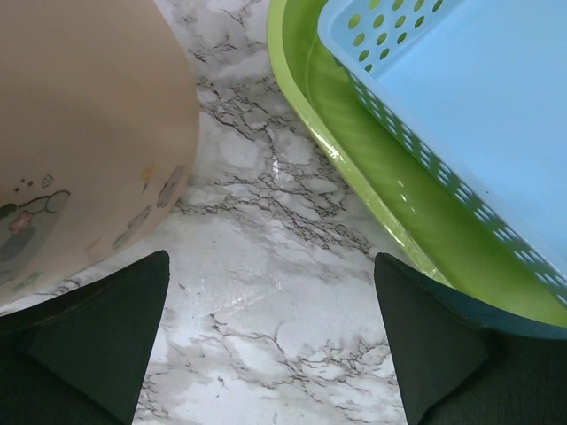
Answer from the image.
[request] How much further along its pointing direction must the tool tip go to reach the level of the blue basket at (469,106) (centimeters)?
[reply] 12.8 cm
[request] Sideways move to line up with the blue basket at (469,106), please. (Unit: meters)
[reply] 0.133 m right
